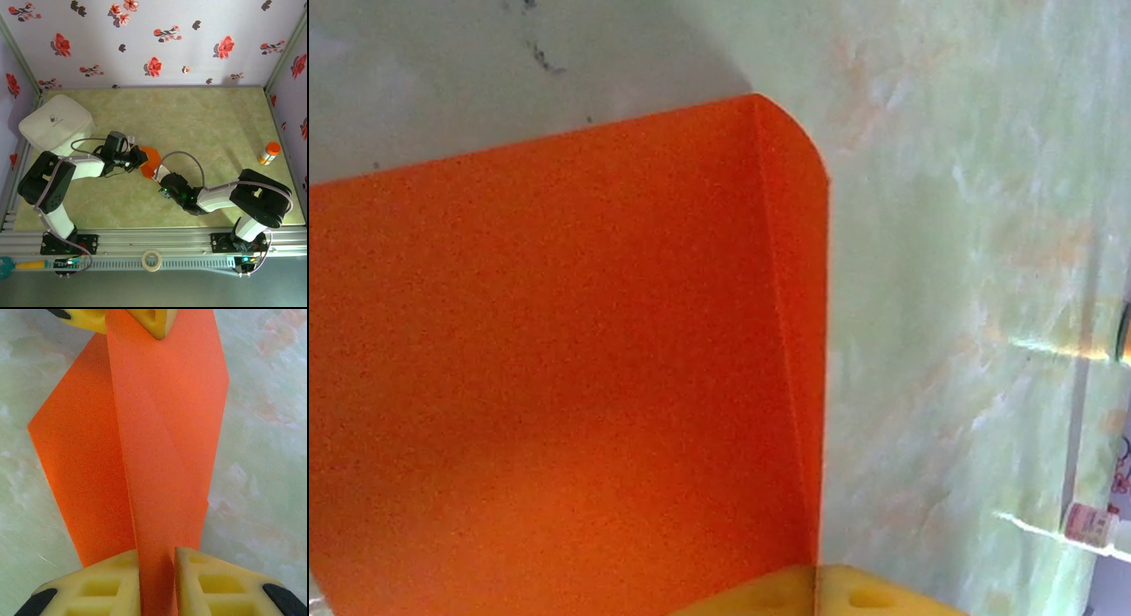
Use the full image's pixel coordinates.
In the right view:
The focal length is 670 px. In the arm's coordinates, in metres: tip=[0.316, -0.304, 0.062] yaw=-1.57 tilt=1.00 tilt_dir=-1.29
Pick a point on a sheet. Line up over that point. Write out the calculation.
Sheet: at (554, 419)
Spot straight below the gripper: (607, 476)
Gap right in the image ~ -0.009 m
Gap up in the image ~ 0.014 m
Image right, in the arm's axes = (cos(yaw), sin(yaw)) = (cos(-1.57), sin(-1.57)) = (0.001, -1.000)
Image up, in the arm's axes = (-sin(yaw), cos(yaw)) = (1.000, 0.001)
Move = gap right * image right + gap up * image up = -0.009 * (0.001, -1.000) + 0.014 * (1.000, 0.001) = (0.014, 0.009) m
New position = tip + move = (0.316, -0.304) + (0.014, 0.009) = (0.330, -0.295) m
Distance to move = sqrt(0.014**2 + 0.009**2) = 0.017 m
Already lined up (within 0.02 m)? 0.017 < 0.02, so yes
